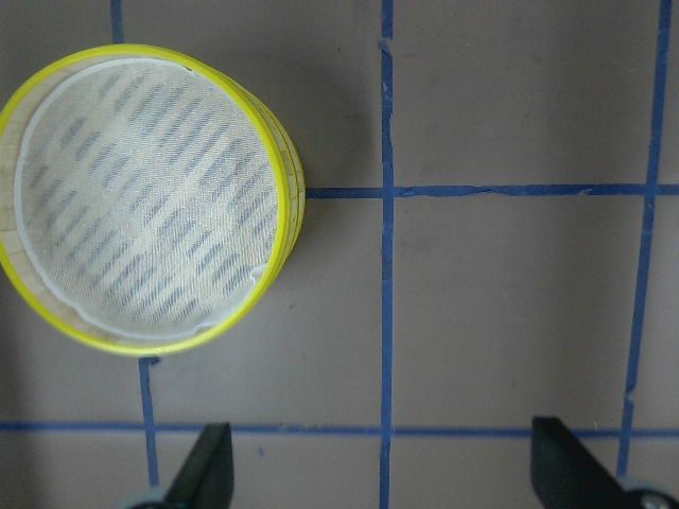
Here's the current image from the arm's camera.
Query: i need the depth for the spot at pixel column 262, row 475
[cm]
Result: 51.5
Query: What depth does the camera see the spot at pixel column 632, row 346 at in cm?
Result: 47.1
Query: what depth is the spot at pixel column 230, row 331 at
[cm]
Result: 49.0
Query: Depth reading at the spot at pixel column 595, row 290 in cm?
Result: 46.4
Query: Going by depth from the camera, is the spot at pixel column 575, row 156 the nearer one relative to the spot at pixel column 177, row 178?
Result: nope
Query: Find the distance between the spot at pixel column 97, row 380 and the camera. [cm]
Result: 50.8
